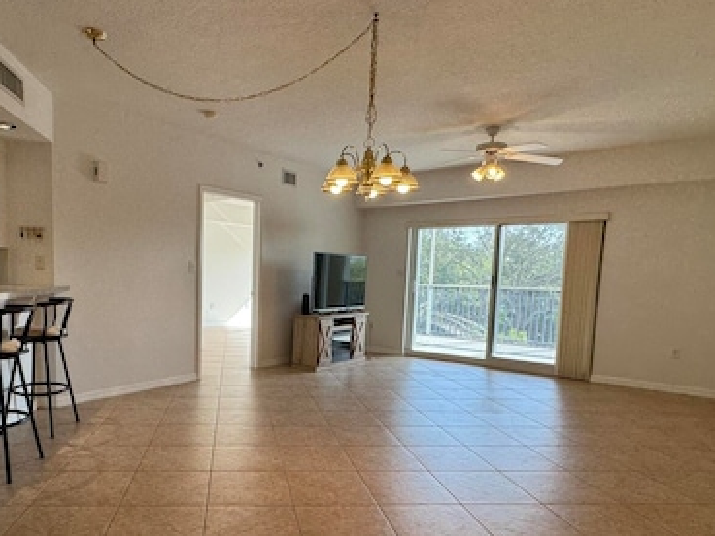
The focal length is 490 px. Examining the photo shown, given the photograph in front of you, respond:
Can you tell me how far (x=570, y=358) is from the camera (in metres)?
6.66

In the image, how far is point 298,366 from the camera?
20.9ft

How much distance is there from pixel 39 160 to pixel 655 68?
461cm

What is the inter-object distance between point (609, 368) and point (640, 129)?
8.81 ft

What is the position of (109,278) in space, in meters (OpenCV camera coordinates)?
(-2.33, 0.11, 4.26)

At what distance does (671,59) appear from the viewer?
3833 millimetres

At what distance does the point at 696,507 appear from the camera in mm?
2952

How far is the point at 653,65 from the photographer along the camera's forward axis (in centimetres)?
392

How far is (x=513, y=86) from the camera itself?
13.9 ft

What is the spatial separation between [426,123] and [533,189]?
2187 mm

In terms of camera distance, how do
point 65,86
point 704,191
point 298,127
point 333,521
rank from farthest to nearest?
point 704,191, point 298,127, point 65,86, point 333,521

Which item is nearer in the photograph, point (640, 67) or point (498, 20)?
point (498, 20)

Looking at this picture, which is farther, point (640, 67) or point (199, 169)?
point (199, 169)

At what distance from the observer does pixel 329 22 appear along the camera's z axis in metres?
3.03

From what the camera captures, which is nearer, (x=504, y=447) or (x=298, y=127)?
(x=504, y=447)

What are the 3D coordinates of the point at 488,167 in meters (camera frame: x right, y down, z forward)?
(1.09, -0.84, 4.91)

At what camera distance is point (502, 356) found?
7.17 metres

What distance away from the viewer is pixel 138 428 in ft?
11.2

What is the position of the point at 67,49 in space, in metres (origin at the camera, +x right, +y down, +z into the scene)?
(-1.94, -1.44, 3.14)

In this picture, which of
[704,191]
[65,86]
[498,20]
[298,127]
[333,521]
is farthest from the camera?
[704,191]

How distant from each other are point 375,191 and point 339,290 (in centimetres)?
356

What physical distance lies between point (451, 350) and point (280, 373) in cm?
292

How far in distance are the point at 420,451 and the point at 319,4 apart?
9.34 feet
